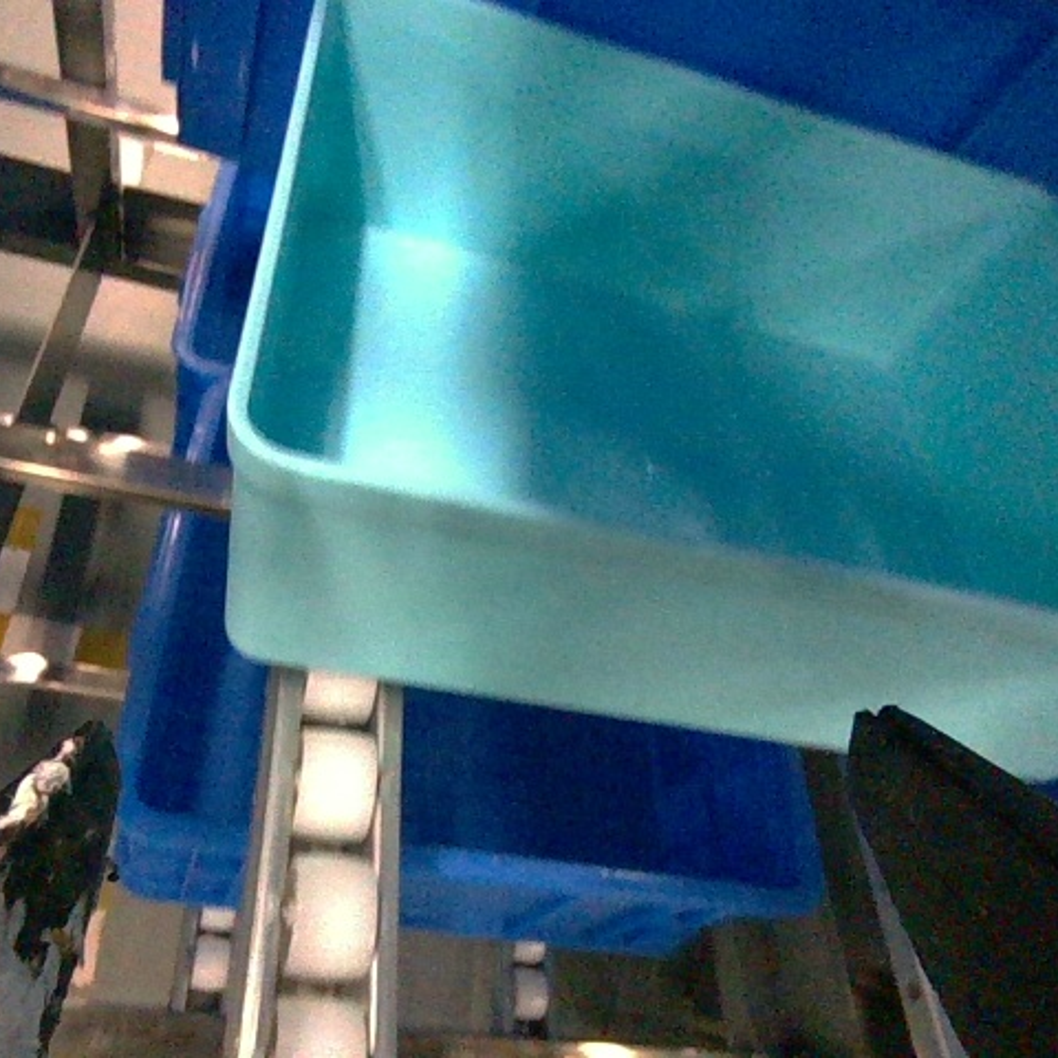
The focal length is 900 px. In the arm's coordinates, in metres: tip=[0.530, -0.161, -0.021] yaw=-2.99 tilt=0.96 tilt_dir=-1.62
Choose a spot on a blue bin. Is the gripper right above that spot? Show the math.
Blue bin: at (642, 441)
Where the gripper would land: (299, 853)
Gap right in the picture ≈ 0.140 m
Gap up in the picture ≈ 0.160 m
Picture right, in the arm's axes = (cos(yaw), sin(yaw)) = (cos(-2.99), sin(-2.99)) = (-0.989, -0.151)
Picture up, in the arm's axes = (-sin(yaw), cos(yaw)) = (0.151, -0.989)
Move = gap right × picture right + gap up × picture up = 0.140 × (-0.989, -0.151) + 0.160 × (0.151, -0.989) = (-0.114, -0.179) m
New position = tip + move = (0.530, -0.161) + (-0.114, -0.179) = (0.416, -0.340) m
Distance to move = √((-0.114)² + (-0.179)²) = 0.212 m
Lined up (within 0.02 m)? 0.212 ≥ 0.02, so no
